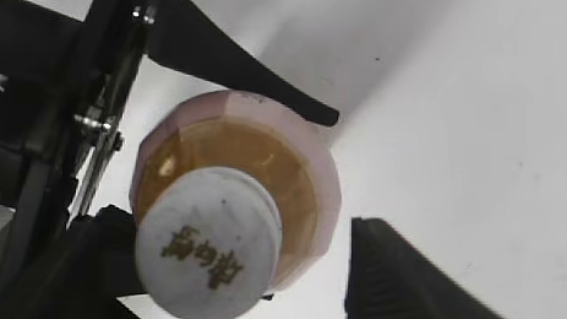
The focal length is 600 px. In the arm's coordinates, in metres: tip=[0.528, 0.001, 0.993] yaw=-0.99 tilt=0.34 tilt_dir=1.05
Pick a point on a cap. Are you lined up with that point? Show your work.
Cap: pixel (206, 245)
Going straight down, the gripper lands at: (226, 267)
Error right in the picture: about -0.003 m
Error up in the picture: about 0.007 m
Picture right, in the arm's axes = (cos(yaw), sin(yaw)) = (cos(-0.99), sin(-0.99)) = (0.549, -0.836)
Picture up, in the arm's axes = (-sin(yaw), cos(yaw)) = (0.836, 0.549)
Move = error right * picture right + error up * picture up = -0.003 * (0.549, -0.836) + 0.007 * (0.836, 0.549) = (0.004, 0.006) m
Target = tip + move = (0.528, 0.001) + (0.004, 0.006) = (0.532, 0.007) m
Length of the move = sqrt(0.004^2 + 0.006^2) = 0.007 m
Lined up (within 0.02 m)? 0.007 < 0.02, so yes
